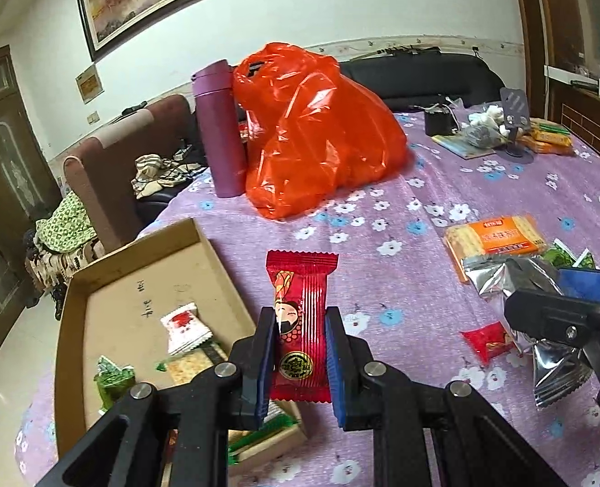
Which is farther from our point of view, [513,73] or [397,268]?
[513,73]

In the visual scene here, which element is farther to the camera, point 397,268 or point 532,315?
point 397,268

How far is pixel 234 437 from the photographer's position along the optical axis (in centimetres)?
12.8

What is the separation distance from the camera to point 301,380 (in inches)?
3.99

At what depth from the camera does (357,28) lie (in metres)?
1.267

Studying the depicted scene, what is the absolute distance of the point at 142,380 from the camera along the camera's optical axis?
0.667ft

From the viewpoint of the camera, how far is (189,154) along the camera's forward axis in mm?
1548

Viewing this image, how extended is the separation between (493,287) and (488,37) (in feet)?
6.338

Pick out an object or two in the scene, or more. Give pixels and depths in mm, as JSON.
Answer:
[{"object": "orange-red plastic bag", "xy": [319, 130], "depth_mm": 339}, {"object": "cardboard box", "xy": [141, 280], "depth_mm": 316}, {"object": "small red packet", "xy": [486, 339], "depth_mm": 163}, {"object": "purple flask", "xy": [219, 130], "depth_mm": 399}, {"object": "purple flowered tablecloth", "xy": [392, 217], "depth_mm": 322}, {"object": "white-and-red candy", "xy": [185, 326], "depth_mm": 216}]

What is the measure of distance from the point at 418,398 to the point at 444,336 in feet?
0.501

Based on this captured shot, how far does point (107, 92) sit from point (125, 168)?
1.212m

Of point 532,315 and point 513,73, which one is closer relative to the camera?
point 532,315

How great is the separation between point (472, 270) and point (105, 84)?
2.612 m

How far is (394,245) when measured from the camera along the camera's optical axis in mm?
288

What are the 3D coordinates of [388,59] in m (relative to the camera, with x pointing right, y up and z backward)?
(0.495, 1.032, -1.271)

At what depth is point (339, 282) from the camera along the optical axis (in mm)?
266

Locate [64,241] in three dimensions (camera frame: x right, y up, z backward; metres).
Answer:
(-1.534, 0.009, -1.352)

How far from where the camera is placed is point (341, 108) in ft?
1.097
